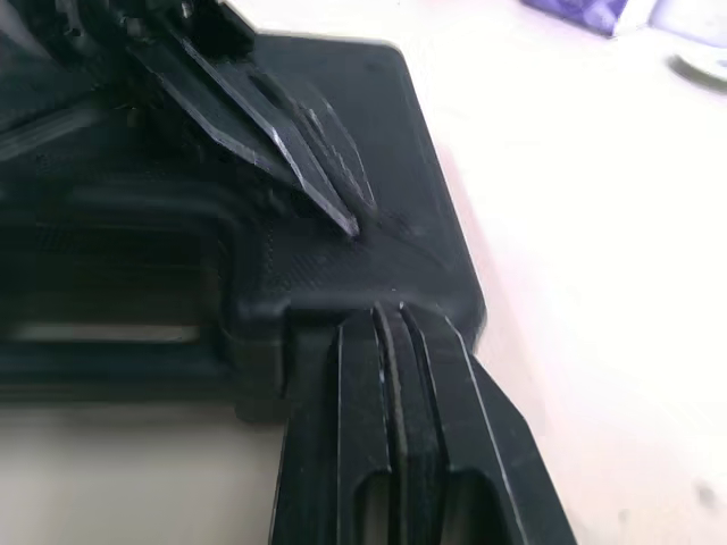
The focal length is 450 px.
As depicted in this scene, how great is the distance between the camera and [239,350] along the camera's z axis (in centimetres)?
9.9

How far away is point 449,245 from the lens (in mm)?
123

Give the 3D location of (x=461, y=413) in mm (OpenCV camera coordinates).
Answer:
(14, 20, 61)

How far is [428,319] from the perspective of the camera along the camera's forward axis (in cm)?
8.0

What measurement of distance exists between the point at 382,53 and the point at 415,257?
14.3cm

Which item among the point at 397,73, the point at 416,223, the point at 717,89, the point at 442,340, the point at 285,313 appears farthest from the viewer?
the point at 717,89

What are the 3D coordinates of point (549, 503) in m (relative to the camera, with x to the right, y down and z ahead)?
(0.023, 0.029, 0.054)

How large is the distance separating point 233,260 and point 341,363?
0.156 feet

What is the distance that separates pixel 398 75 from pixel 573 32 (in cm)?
44.7

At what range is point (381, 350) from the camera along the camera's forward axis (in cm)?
7.2

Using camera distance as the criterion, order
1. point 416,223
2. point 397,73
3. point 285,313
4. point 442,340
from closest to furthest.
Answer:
point 442,340
point 285,313
point 416,223
point 397,73

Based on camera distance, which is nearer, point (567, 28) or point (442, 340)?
point (442, 340)

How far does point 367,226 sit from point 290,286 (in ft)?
0.10

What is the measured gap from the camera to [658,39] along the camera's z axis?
1.772ft

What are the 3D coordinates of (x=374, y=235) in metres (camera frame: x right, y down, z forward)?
(0.004, -0.009, 0.119)

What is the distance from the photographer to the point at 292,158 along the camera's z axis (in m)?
0.11

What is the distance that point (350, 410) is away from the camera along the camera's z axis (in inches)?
2.40

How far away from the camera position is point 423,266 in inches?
4.57

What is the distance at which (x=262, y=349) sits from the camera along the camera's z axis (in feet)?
0.33

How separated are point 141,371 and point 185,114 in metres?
0.06

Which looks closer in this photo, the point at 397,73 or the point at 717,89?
the point at 397,73
